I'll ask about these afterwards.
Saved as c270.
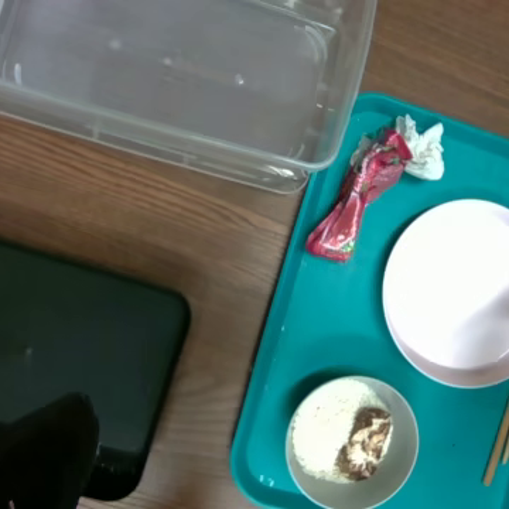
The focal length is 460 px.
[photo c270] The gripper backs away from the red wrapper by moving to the left.
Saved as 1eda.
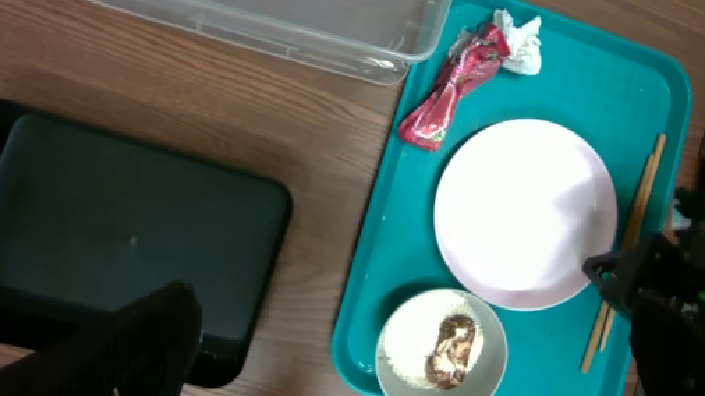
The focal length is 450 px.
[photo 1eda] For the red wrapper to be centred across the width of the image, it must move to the left.
